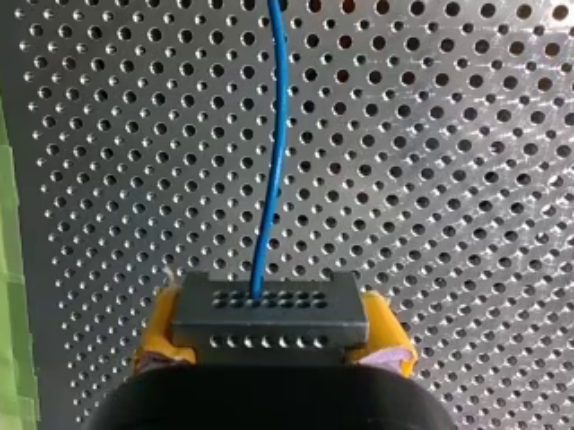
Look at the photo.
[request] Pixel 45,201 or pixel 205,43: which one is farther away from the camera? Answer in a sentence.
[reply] The more distant is pixel 45,201.
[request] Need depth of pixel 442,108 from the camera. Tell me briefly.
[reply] Around 34.7 centimetres.
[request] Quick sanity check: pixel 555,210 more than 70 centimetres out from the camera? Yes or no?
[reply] No.
